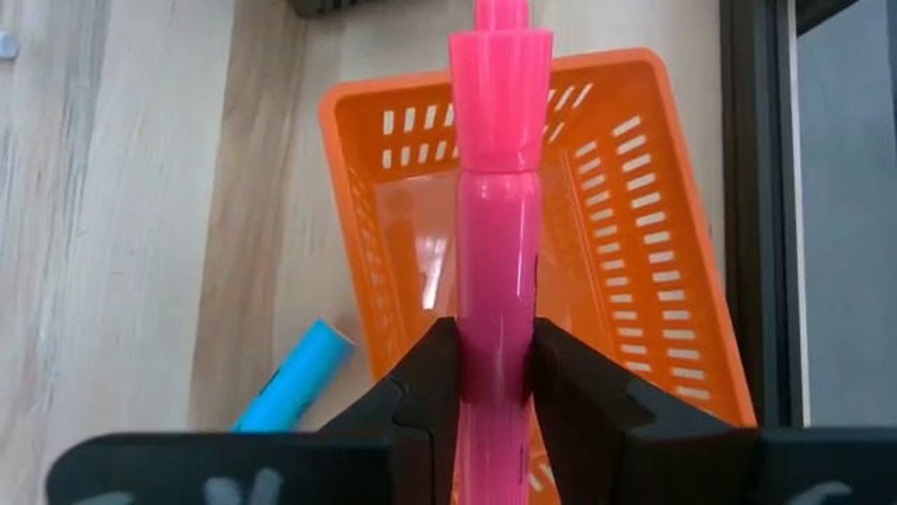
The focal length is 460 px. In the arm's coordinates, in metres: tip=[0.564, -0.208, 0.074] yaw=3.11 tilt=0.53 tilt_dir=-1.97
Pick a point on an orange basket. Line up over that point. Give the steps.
Orange basket: at (631, 293)
Where the gripper would land: (494, 332)
Gap right in the picture ≈ 0.072 m
Gap up in the picture ≈ 0.012 m
Picture right, in the arm's axes = (cos(yaw), sin(yaw)) = (cos(3.11), sin(3.11)) = (-1.000, 0.032)
Picture up, in the arm's axes = (-sin(yaw), cos(yaw)) = (-0.032, -1.000)
Move = gap right × picture right + gap up × picture up = 0.072 × (-1.000, 0.032) + 0.012 × (-0.032, -1.000) = (-0.072, -0.010) m
New position = tip + move = (0.564, -0.208) + (-0.072, -0.010) = (0.492, -0.218) m
Length of the move = √((-0.072)² + (-0.010)²) = 0.073 m
Lined up to begin with (within 0.02 m)? 0.073 ≥ 0.02, so no
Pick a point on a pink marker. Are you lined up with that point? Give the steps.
Pink marker: at (499, 54)
Where the gripper would land: (494, 332)
Gap right in the picture ≈ -0.011 m
Gap up in the picture ≈ 0.048 m
Picture right, in the arm's axes = (cos(yaw), sin(yaw)) = (cos(3.11), sin(3.11)) = (-1.000, 0.032)
Picture up, in the arm's axes = (-sin(yaw), cos(yaw)) = (-0.032, -1.000)
Move = gap right × picture right + gap up × picture up = -0.011 × (-1.000, 0.032) + 0.048 × (-0.032, -1.000) = (0.009, -0.048) m
New position = tip + move = (0.564, -0.208) + (0.009, -0.048) = (0.573, -0.256) m
Length of the move = √(0.009² + (-0.048)²) = 0.049 m
Lined up (within 0.02 m)? 0.049 ≥ 0.02, so no
